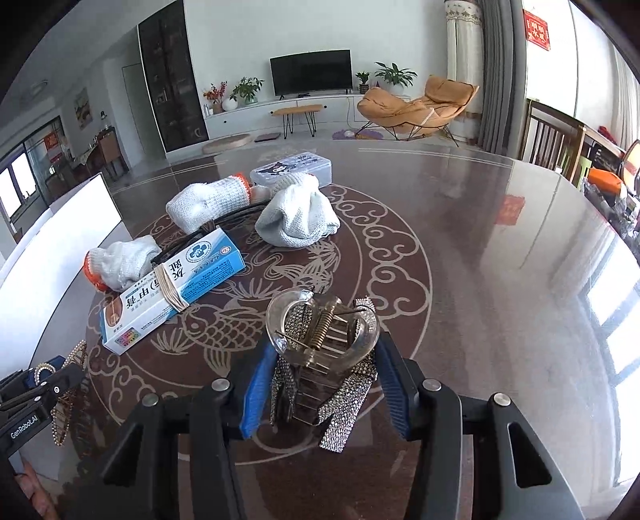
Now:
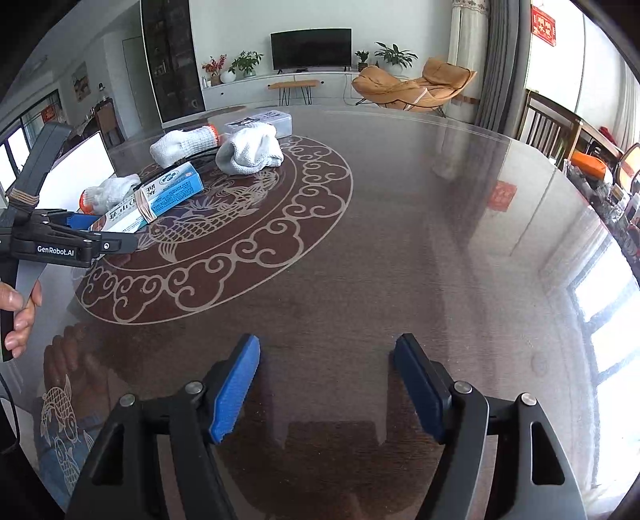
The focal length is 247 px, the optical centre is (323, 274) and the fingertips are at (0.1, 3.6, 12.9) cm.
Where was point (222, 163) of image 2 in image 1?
[264, 231]
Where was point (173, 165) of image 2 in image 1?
[199, 231]
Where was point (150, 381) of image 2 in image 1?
out of view
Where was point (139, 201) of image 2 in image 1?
[164, 287]
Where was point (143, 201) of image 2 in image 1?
[169, 288]
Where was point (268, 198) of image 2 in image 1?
[337, 286]
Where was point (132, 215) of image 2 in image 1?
[158, 306]
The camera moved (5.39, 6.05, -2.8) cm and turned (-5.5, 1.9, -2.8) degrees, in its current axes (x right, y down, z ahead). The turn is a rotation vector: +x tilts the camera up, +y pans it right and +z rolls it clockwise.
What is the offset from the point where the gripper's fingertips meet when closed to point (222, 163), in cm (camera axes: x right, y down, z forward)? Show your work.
Same point in image 1: (264, 231)
Lens distortion: too large to triangulate
Estimated depth ≈ 22.8 cm
Right of the camera ≈ -10.8 cm
Down from the camera ≈ -11.9 cm
From the fingertips = (right, down, depth) - fingertips = (-10.8, -11.9, 22.8) - (0.1, 3.6, 12.9) = (-10.9, -15.5, 9.9) cm
Between the fingers? no
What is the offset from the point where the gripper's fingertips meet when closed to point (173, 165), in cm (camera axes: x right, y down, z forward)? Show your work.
Same point in image 1: (199, 231)
Lens distortion: too large to triangulate
Estimated depth ≈ 22.6 cm
Right of the camera ≈ -17.4 cm
Down from the camera ≈ -12.6 cm
From the fingertips = (right, down, depth) - fingertips = (-17.4, -12.6, 22.6) - (0.1, 3.6, 12.9) = (-17.5, -16.2, 9.7) cm
Between the fingers? no
